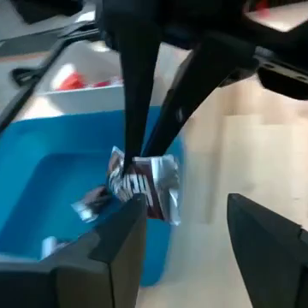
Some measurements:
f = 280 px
How much distance separates the camera from the dark candy at <146, 183>? I need it in millimeters. 132 millimeters
Which way must you shift to be aligned with the dark candy at <146, 183>: left or right? left
